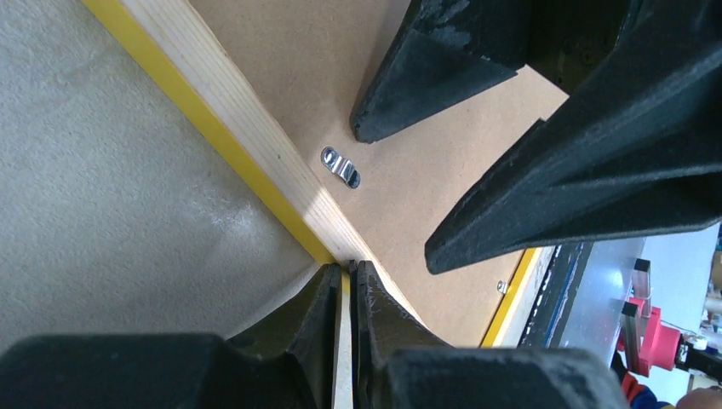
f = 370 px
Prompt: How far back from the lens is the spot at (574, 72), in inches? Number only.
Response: 5.2

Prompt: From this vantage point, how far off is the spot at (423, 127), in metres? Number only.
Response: 0.190

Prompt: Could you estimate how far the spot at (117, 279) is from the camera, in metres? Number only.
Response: 0.104

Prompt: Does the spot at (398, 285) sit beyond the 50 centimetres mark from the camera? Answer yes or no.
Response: No

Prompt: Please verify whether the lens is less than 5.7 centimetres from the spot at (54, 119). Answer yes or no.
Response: No

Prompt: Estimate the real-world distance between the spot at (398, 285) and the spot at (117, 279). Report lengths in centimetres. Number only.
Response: 12.6

